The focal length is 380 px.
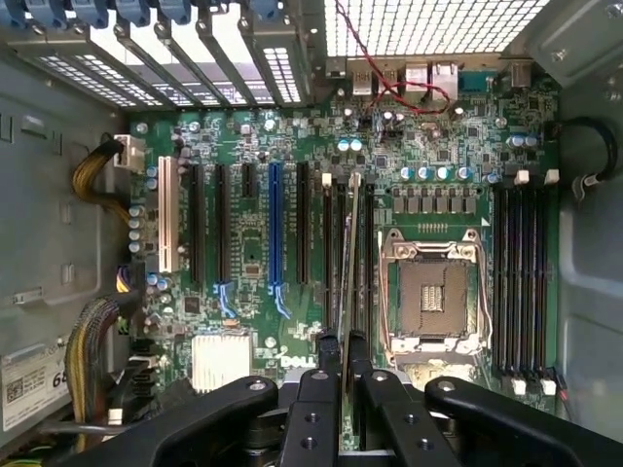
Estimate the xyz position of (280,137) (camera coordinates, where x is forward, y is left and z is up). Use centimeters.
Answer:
(29.0, 2.3, 7.6)

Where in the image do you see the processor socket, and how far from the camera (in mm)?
[432,297], 283 mm

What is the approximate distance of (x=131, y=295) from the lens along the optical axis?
0.784 ft

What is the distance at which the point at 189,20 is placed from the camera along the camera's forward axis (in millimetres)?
178

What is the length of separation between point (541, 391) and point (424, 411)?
0.764 feet

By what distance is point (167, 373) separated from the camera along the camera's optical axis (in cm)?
29.9

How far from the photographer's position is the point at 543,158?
27.8cm

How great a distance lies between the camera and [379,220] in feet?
0.94

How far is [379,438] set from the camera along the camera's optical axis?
9.0 centimetres

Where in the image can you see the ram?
[349,252]

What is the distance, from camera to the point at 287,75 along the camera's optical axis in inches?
8.95

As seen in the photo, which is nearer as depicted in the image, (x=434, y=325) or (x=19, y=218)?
(x=19, y=218)

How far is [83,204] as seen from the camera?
25.4 centimetres

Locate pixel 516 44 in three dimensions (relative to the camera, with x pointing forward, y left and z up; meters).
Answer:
(0.230, -0.125, 0.118)

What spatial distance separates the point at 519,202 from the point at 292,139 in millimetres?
173

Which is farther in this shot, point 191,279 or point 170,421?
point 191,279

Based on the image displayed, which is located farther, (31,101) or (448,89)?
(448,89)

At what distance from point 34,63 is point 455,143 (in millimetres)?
269

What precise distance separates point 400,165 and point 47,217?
0.23 metres
